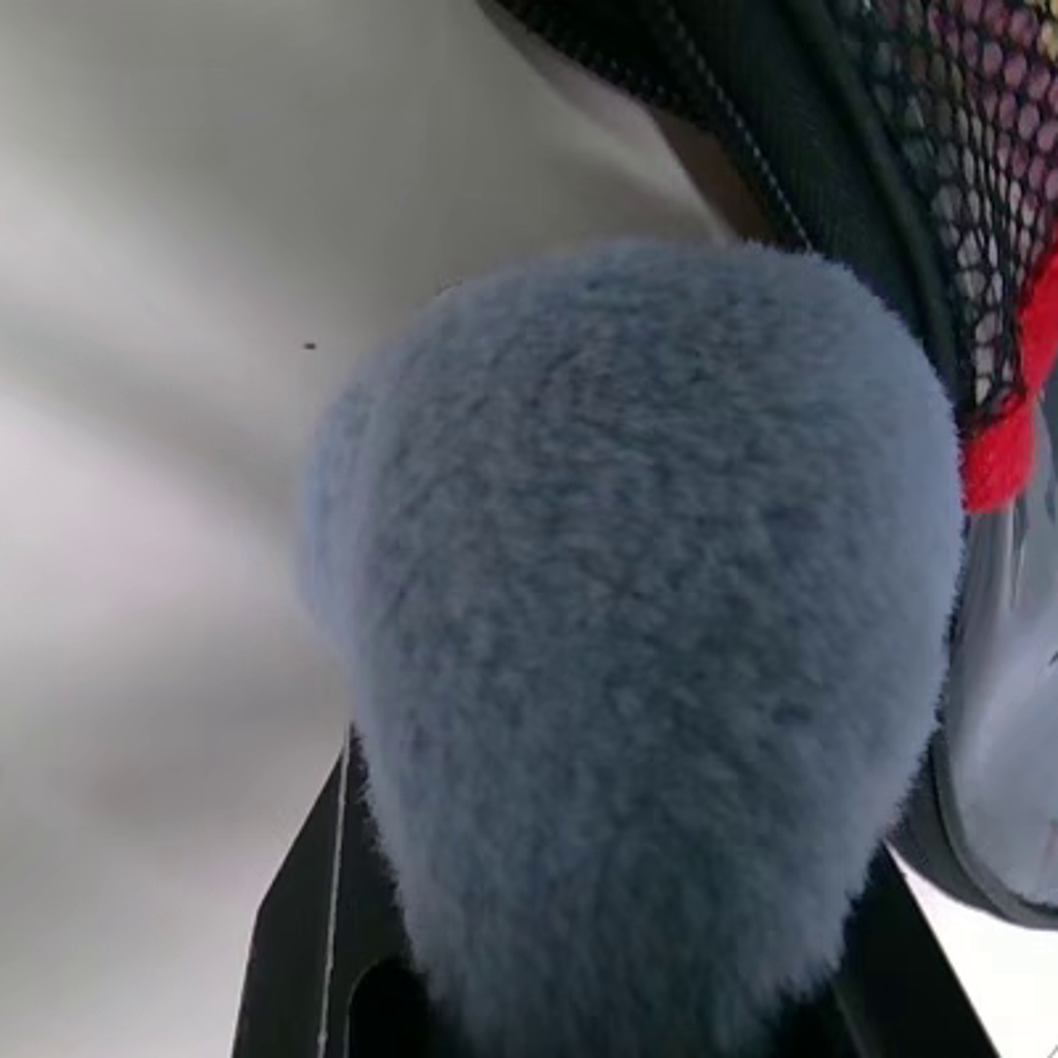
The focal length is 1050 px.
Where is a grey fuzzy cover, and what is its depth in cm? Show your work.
Position in the image: (638, 522)
Edges: (557, 259), (779, 1010)
Size in the image = √((779 − 557)² + (1010 − 259)²) = 783 px
True size ≈ 4.6 cm
Distance from the camera = focal length × true size / size in the image = 1050 × 4.6 / 783 = 6.2 cm
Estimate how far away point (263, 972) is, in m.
0.068
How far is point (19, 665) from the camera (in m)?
0.122
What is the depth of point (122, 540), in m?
0.121
